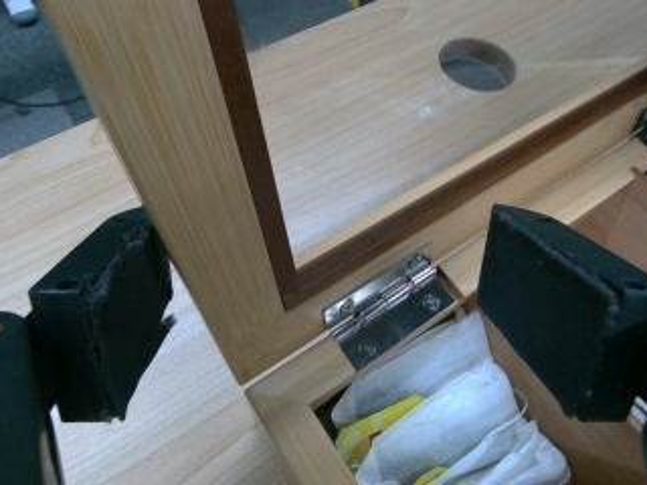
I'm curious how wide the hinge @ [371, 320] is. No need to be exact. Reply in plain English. The hinge @ [371, 320] has a width of 2 cm.
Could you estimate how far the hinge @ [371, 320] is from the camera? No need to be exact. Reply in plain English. The range from the camera to the hinge @ [371, 320] is 12 cm.
